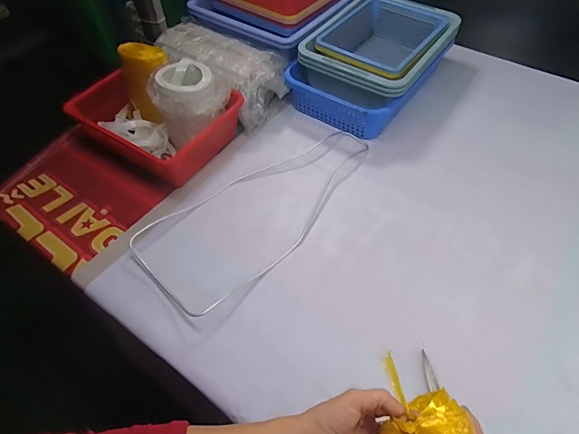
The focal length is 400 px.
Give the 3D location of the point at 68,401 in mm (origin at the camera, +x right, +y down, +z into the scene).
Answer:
(-439, 367, 787)

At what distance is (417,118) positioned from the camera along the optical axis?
1.05m

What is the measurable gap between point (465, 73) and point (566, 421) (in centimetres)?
94.2

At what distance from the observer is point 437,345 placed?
70.9 cm

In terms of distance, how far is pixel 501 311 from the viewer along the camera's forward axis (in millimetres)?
728

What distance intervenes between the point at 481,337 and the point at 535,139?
22.37 inches

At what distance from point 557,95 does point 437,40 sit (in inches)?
15.47

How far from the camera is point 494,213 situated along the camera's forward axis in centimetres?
84.9

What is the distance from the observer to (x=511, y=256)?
0.79 meters

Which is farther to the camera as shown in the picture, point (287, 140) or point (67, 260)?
point (287, 140)

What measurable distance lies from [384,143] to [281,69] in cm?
32.0

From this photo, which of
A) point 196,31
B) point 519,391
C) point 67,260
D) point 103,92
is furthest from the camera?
point 196,31

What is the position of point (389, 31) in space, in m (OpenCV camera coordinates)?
(0.320, -0.594, 1.269)

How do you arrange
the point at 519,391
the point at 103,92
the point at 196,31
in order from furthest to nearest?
the point at 196,31 → the point at 103,92 → the point at 519,391

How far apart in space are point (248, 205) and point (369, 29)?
75.5 centimetres

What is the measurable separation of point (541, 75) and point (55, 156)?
1.38 m

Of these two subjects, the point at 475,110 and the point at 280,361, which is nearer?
the point at 280,361

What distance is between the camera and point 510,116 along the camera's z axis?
1.04 meters

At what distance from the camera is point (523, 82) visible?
3.814ft

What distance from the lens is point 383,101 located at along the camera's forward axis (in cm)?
94.2

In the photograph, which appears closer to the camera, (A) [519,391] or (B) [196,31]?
(A) [519,391]

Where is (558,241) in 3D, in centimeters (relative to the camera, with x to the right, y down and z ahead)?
(55.5, 5.1, 81.7)

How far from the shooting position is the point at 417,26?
1270 millimetres
